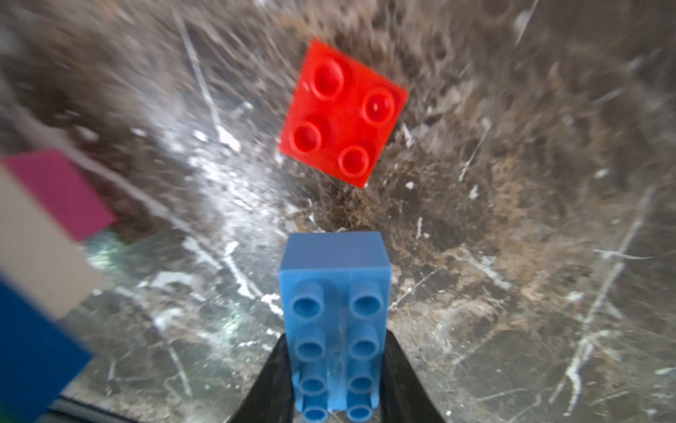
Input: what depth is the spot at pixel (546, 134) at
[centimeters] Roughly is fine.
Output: 10 centimeters.
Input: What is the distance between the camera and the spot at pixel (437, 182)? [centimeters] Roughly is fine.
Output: 10 centimeters from the camera.
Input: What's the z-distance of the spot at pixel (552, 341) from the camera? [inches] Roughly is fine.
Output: Its depth is about 6 inches.
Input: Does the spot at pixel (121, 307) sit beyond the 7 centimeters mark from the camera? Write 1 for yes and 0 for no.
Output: 1
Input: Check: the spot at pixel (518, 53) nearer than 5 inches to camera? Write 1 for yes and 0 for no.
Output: 1
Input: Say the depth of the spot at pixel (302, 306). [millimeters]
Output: The spot at pixel (302, 306) sits about 70 millimeters away.
